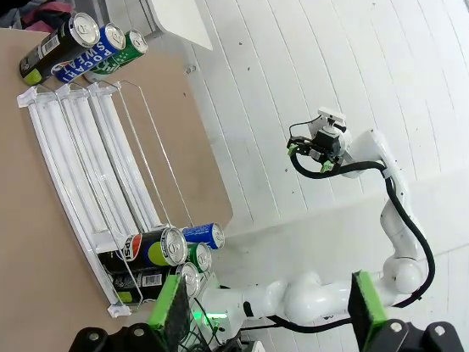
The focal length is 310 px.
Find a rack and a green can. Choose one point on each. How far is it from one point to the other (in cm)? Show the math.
Rack: pixel (100, 187), depth ≈ 50.1 cm
Green can: pixel (200, 257), depth ≈ 49.6 cm
Gap across the image ≈ 20.9 cm
Depth gap = 50.1 - 49.6 = 0.5 cm
Distance = sqrt(gap across the image^2 + depth gap^2) = sqrt(20.9^2 + 0.5^2) = 20.9 cm
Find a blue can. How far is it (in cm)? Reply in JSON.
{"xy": [111, 42], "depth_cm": 41.7}
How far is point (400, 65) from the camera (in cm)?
154.9
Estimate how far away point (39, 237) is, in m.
0.37
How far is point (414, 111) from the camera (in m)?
1.58
